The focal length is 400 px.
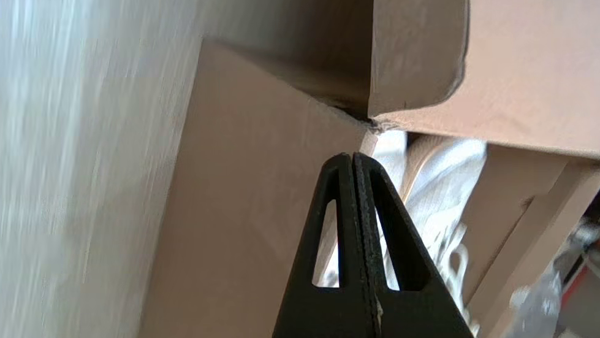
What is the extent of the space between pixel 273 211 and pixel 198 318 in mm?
90

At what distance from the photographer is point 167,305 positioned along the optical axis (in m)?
0.250

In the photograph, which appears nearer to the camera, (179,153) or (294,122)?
(294,122)

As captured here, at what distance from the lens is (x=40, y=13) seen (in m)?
0.173

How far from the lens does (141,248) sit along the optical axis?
0.836 feet

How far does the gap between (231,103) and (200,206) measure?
2.38 inches

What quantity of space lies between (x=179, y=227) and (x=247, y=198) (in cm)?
6.8

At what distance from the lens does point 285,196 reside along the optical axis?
17.3 cm

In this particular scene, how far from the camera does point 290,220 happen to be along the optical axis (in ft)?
0.551

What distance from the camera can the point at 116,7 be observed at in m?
0.186

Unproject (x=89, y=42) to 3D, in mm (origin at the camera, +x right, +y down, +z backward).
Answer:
(-96, -57, -187)

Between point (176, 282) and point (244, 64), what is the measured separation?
0.135 meters

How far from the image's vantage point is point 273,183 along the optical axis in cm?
18.0

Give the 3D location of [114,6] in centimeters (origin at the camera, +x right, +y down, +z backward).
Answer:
(-8.4, -7.3, -18.5)

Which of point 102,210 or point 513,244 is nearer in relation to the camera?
point 102,210

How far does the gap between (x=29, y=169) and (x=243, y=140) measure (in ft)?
0.346

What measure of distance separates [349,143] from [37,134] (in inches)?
5.91

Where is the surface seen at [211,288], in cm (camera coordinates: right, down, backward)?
(-4.7, 6.4, -21.2)

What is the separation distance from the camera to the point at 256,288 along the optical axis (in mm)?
184

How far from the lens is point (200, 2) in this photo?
20.6cm
